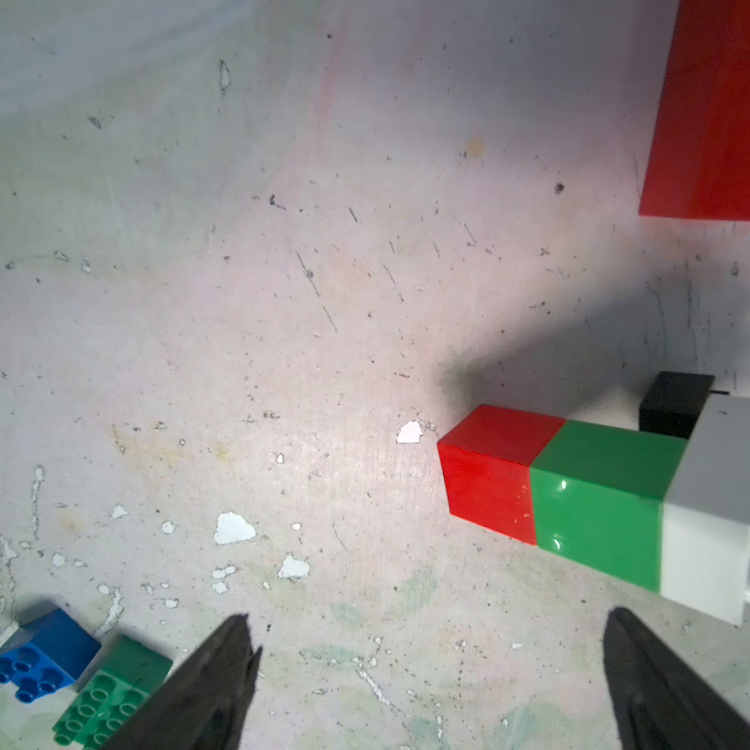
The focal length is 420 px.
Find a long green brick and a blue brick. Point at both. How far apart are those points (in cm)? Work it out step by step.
Long green brick: pixel (131, 675), depth ≈ 22.5 cm
Blue brick: pixel (47, 652), depth ≈ 21.6 cm
Offset across the image ≈ 4.1 cm
Depth offset = 22.5 - 21.6 = 0.9 cm
Total distance = √(offset across the image² + depth offset²) = √(4.1² + 0.9²) = 4.2 cm
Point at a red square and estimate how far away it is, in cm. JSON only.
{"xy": [489, 449], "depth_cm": 13.8}
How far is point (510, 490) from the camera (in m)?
0.134
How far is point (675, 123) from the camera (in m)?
0.132
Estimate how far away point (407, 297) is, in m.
0.166
